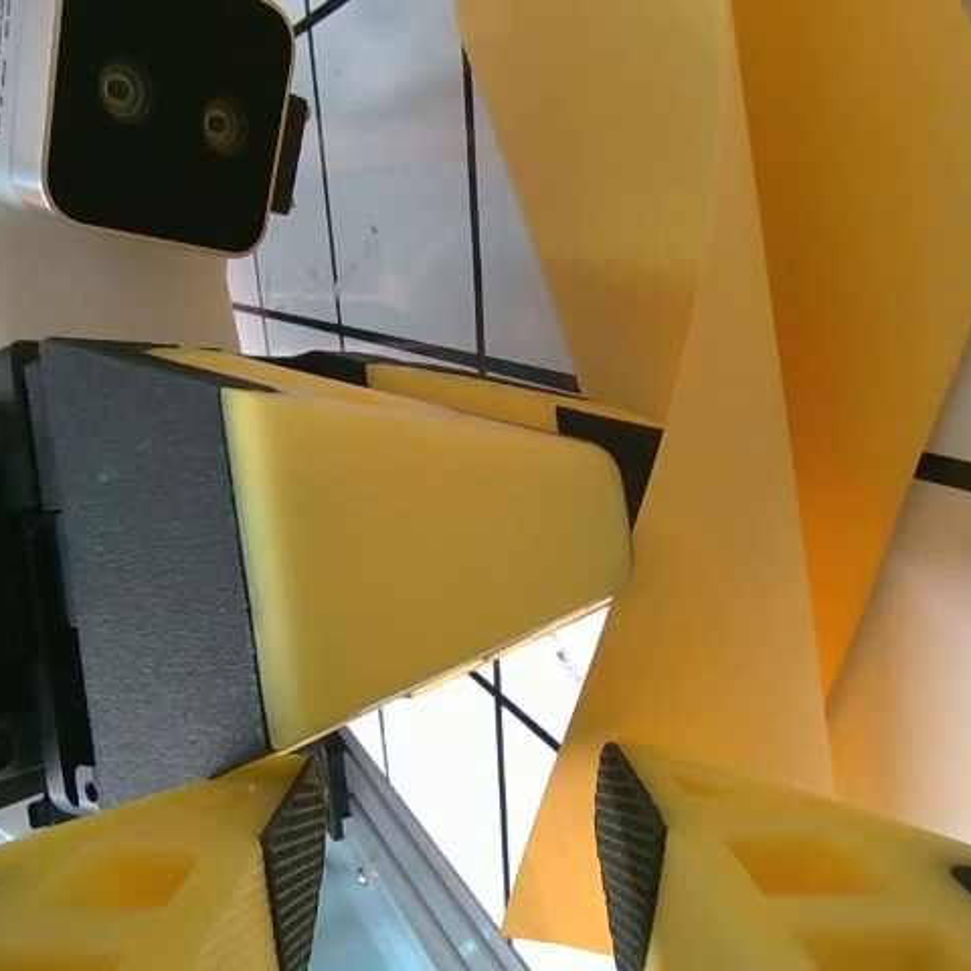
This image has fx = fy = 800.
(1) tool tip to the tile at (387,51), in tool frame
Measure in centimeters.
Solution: Left: 1.8 centimetres, up: 8.4 centimetres, forward: 18.0 centimetres
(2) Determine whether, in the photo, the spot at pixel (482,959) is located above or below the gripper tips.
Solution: Below
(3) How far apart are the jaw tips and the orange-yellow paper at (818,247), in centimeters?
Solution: 8.8 centimetres
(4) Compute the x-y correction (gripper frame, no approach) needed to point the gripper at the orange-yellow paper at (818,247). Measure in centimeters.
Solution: Right: 5.1 centimetres, up: 5.3 centimetres
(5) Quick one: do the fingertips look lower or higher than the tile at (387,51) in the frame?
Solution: Lower
